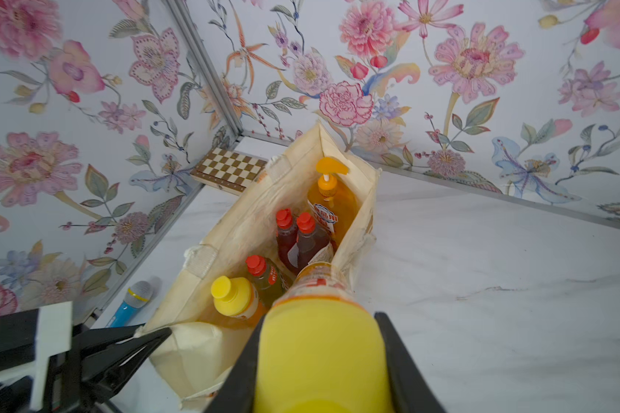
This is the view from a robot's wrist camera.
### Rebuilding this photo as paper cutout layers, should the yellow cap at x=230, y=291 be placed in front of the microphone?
Yes.

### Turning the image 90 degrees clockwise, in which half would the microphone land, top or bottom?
Top.

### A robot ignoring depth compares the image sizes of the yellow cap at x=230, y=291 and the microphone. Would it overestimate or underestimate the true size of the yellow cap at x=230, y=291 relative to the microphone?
Overestimate.

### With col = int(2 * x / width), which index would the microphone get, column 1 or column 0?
Column 0.

